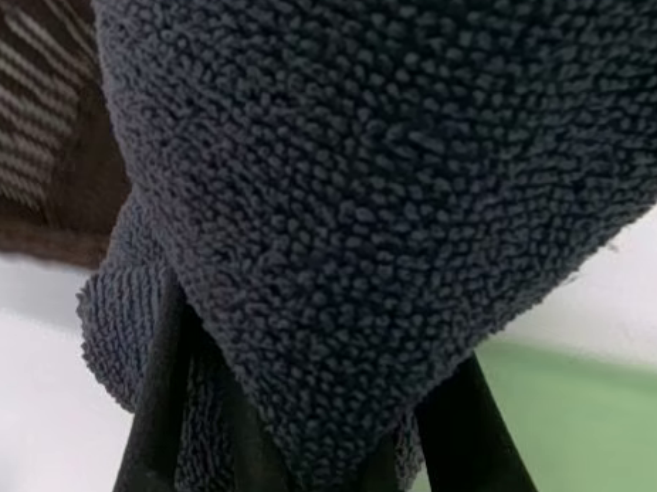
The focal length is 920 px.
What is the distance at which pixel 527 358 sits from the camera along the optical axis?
42.1 centimetres

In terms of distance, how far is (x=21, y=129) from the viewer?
52.2 cm

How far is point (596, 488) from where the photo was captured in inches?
15.40

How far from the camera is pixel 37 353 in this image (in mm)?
517

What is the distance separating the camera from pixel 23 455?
19.31 inches

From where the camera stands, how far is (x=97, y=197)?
536 mm

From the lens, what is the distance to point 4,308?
0.54 m

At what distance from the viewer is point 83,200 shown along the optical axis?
1.763 feet
